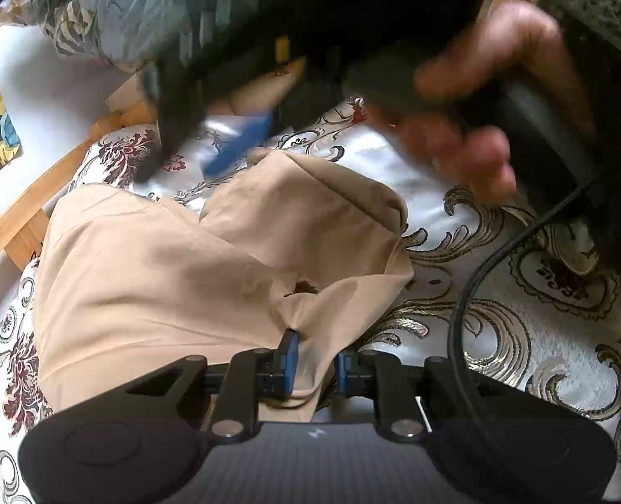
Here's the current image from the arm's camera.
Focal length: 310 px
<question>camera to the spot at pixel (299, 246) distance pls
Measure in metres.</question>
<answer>0.184</answer>
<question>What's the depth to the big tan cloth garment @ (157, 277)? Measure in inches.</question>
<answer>6.4</answer>
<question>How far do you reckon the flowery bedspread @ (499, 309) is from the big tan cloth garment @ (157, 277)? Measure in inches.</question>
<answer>7.6</answer>
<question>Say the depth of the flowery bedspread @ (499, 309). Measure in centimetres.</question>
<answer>14.1</answer>
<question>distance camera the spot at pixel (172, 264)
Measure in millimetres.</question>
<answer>167</answer>
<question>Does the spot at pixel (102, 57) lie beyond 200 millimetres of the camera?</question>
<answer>yes</answer>
